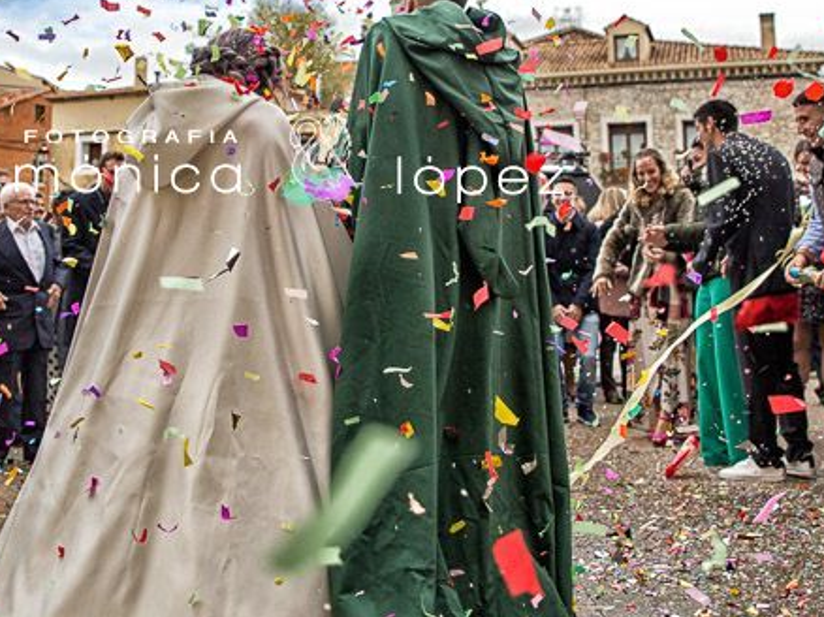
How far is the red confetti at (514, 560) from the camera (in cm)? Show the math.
Edge pixels: (504, 534), (531, 598)
Actual span ≈ 21.0 cm
Span in the image = √((531 − 504)² + (598 − 534)²) = 69 px
Focal length ≈ 1150 px
Depth = focal length × actual span / span in the image = 1150 × 21.0 / 69 = 350.0 cm
